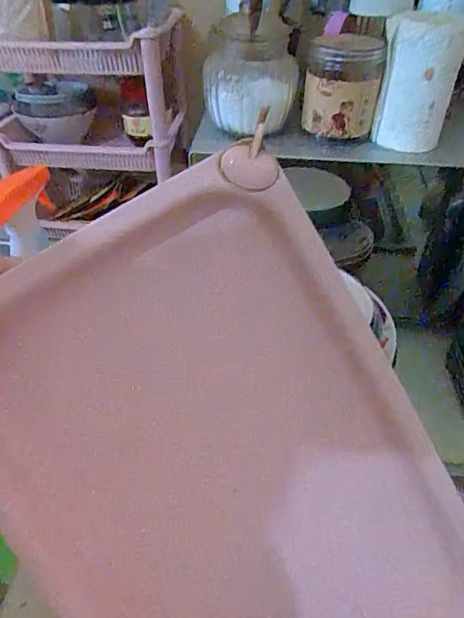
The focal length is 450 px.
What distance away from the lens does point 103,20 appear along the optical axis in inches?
24.37

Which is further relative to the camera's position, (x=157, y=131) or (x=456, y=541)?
(x=157, y=131)

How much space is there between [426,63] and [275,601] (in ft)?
1.785

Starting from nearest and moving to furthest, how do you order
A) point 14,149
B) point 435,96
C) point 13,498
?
point 13,498, point 435,96, point 14,149

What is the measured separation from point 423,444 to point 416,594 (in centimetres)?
12.7

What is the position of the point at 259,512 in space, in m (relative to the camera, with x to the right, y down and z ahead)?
(0.023, 0.168, 0.369)

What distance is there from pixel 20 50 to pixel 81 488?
0.593 m

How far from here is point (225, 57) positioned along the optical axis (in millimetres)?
508

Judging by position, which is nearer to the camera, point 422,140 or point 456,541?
point 456,541

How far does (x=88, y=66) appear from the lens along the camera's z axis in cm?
63.0

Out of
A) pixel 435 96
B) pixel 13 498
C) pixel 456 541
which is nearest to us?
pixel 13 498

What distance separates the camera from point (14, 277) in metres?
0.283

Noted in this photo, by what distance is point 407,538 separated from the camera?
0.358 m

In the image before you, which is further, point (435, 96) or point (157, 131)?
point (157, 131)

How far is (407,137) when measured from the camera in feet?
1.705

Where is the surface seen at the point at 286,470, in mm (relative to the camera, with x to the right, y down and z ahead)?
(45, 132, 364)

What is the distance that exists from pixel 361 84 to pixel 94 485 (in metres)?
0.485

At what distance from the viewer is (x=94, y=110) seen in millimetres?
743

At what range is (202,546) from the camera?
14.15 inches

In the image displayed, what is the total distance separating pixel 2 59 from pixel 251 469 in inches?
26.17

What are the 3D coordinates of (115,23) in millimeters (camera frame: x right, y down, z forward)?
(-163, -400, 626)

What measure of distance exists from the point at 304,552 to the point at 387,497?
84 millimetres

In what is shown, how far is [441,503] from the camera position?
34.8cm
